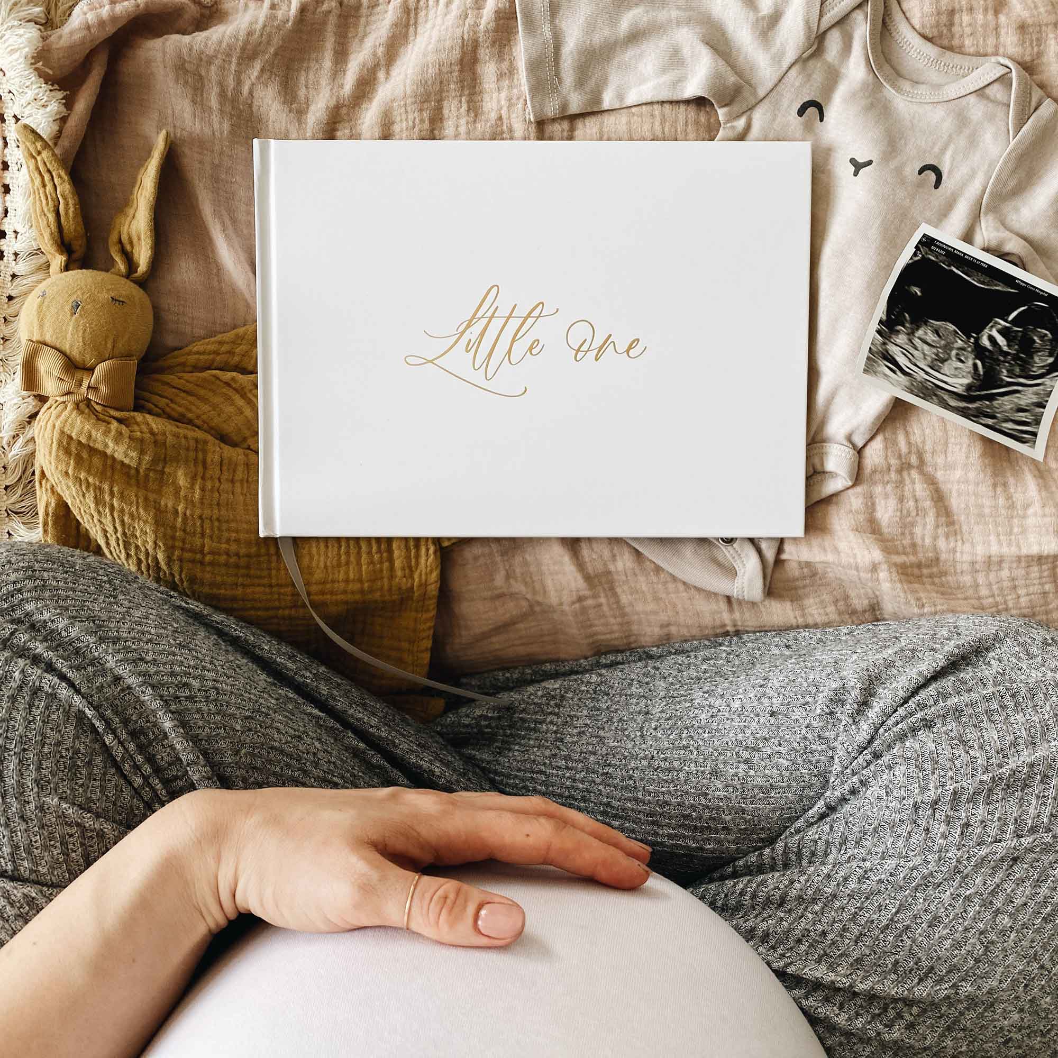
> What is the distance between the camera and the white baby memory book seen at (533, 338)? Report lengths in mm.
656
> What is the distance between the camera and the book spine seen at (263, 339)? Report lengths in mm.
654
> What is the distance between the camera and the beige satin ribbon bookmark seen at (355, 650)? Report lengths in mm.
666
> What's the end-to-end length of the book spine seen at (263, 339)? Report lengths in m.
0.212
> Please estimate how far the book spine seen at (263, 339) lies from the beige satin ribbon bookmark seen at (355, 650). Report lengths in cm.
17.6
